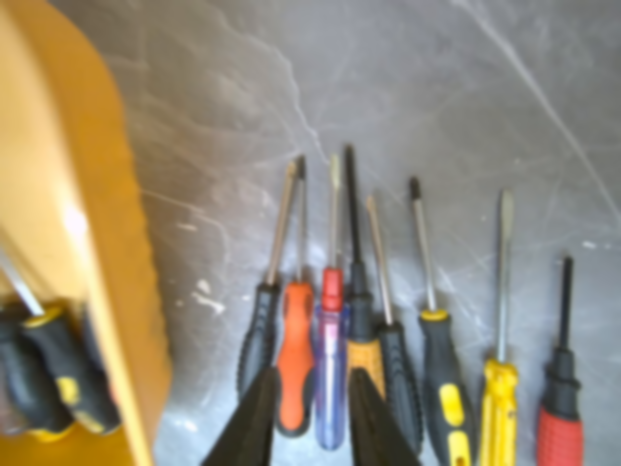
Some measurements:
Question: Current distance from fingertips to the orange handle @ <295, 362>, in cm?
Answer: It's 6.4 centimeters.

